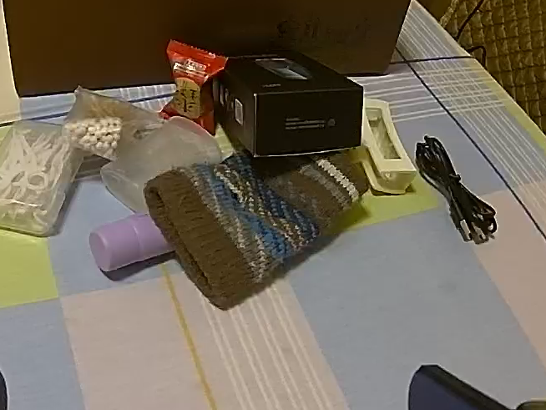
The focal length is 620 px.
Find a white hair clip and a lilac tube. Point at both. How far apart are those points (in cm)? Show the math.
White hair clip: pixel (386, 153), depth ≈ 47.7 cm
Lilac tube: pixel (128, 245), depth ≈ 39.6 cm
Difference in the image plane ≈ 20.3 cm
Depth difference = 47.7 - 39.6 = 8.1 cm
Total distance = sqrt(difference in the image plane^2 + depth difference^2) = sqrt(20.3^2 + 8.1^2) = 21.9 cm
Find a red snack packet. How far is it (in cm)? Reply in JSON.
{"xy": [195, 86], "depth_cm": 47.6}
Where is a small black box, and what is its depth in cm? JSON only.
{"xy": [294, 103], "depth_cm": 41.3}
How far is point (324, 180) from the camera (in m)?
0.434
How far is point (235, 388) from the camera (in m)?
0.357
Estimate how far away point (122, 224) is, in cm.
40.4
